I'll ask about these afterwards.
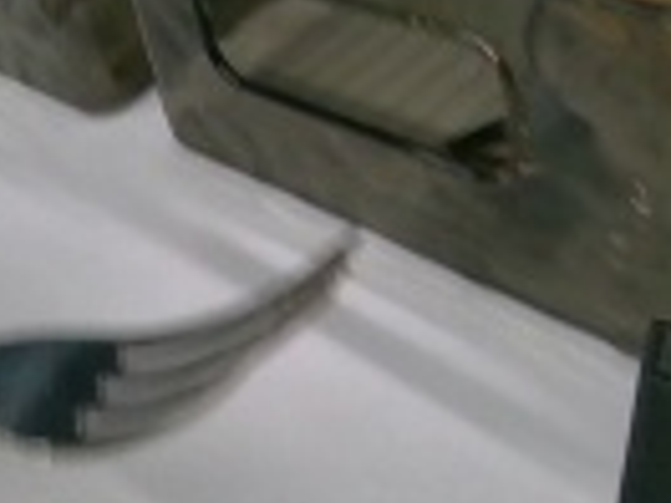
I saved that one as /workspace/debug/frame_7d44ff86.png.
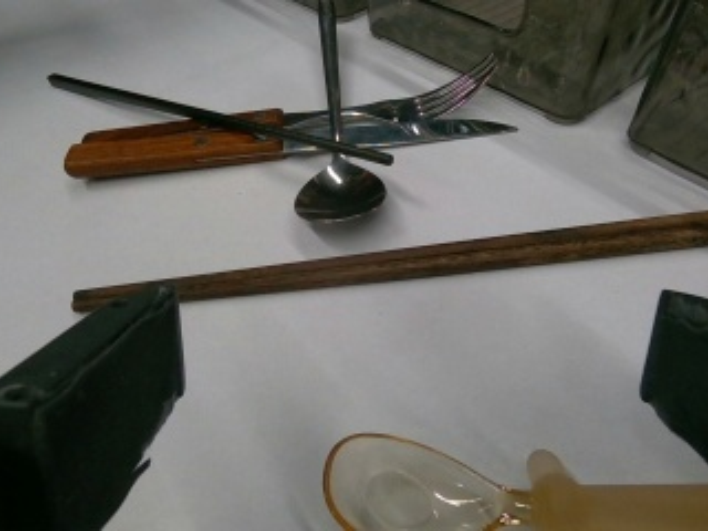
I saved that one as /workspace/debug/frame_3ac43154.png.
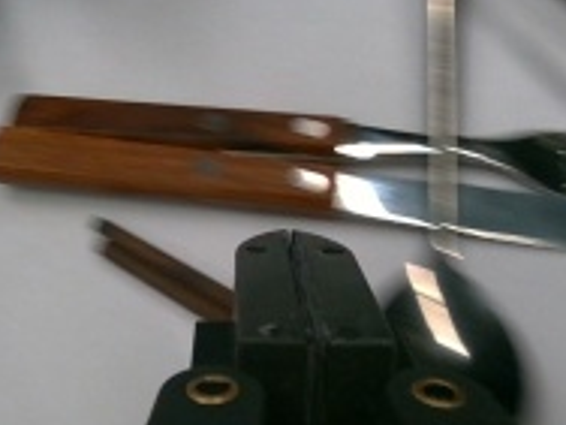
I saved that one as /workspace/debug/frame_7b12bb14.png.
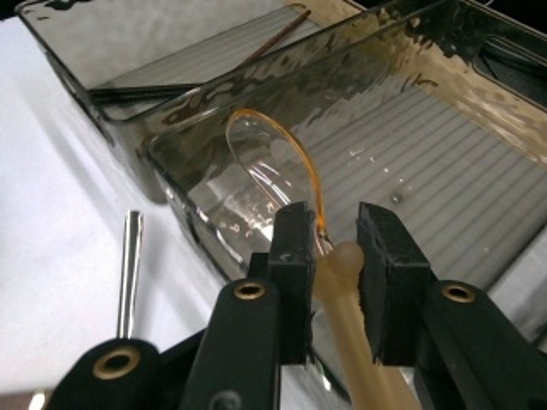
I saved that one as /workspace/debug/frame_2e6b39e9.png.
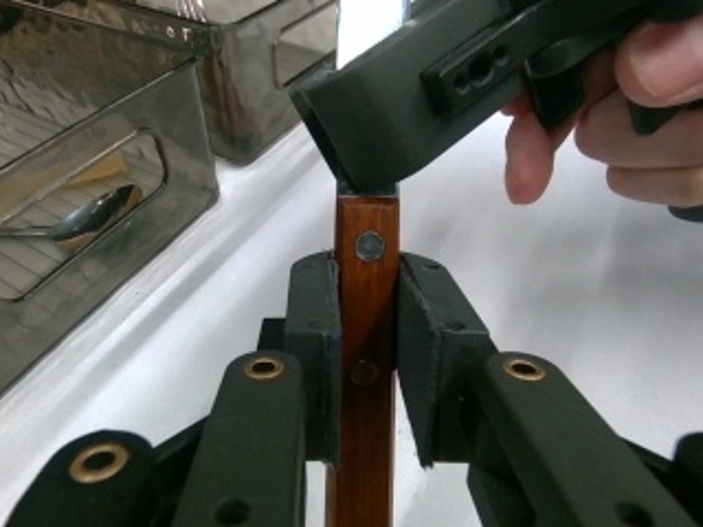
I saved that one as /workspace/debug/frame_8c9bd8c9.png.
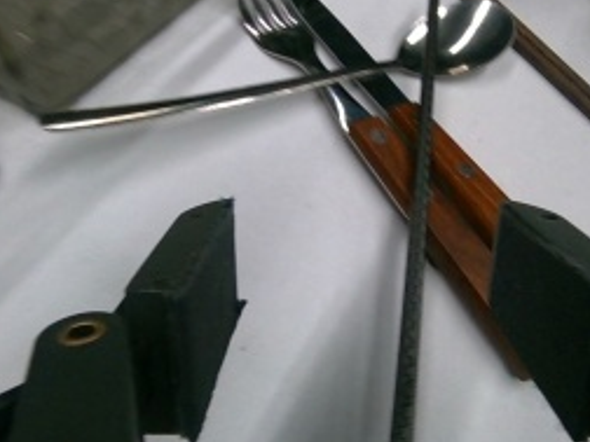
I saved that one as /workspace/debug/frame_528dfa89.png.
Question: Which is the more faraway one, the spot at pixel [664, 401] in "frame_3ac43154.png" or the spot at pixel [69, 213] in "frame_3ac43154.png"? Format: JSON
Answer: {"result": "spot at pixel [69, 213] in \"frame_3ac43154.png\""}

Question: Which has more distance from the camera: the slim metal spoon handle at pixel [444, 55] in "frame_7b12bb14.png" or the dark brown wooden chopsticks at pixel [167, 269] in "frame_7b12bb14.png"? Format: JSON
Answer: {"result": "slim metal spoon handle"}

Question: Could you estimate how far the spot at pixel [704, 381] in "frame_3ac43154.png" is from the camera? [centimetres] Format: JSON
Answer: {"result_cm": 7.3}

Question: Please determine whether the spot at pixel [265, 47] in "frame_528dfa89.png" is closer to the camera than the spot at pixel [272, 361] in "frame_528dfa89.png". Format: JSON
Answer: {"result": false}

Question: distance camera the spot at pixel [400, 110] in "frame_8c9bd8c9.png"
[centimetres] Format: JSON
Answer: {"result_cm": 10.9}

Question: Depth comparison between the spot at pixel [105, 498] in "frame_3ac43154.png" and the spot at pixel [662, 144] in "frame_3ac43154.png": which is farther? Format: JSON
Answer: {"result": "spot at pixel [662, 144] in \"frame_3ac43154.png\""}

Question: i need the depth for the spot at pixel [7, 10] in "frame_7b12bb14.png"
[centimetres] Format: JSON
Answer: {"result_cm": 22.9}

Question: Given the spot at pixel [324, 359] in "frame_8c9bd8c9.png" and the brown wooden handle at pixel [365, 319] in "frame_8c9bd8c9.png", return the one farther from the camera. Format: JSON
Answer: {"result": "brown wooden handle at pixel [365, 319] in \"frame_8c9bd8c9.png\""}

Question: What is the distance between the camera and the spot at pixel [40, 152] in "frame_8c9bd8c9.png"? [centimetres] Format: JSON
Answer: {"result_cm": 14.7}

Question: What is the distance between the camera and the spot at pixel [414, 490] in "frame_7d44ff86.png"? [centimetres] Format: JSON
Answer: {"result_cm": 20.3}

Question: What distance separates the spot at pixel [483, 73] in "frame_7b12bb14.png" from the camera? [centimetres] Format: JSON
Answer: {"result_cm": 20.5}

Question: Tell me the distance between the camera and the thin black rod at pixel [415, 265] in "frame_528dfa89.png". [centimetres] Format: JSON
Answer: {"result_cm": 14.6}

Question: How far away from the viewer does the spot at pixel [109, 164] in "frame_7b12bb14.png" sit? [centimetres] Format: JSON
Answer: {"result_cm": 16.9}

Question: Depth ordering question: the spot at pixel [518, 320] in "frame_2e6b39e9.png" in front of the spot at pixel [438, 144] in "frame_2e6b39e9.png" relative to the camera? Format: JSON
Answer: {"result": true}

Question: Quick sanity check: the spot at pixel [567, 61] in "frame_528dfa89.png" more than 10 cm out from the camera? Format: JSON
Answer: {"result": true}

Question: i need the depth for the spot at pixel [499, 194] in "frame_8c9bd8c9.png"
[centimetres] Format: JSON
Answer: {"result_cm": 26.4}

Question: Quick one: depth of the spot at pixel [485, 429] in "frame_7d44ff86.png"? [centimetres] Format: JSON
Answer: {"result_cm": 21.2}

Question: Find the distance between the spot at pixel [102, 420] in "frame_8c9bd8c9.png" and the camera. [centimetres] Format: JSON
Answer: {"result_cm": 16.7}

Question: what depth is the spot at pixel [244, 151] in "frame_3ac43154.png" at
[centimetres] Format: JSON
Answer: {"result_cm": 21.7}

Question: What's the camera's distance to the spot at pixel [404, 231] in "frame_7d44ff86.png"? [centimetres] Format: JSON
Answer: {"result_cm": 24.6}

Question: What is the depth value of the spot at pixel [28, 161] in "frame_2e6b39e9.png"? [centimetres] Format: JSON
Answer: {"result_cm": 28.5}

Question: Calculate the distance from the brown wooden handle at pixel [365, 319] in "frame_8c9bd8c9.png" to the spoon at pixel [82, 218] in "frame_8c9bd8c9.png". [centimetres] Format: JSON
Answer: {"result_cm": 18.7}

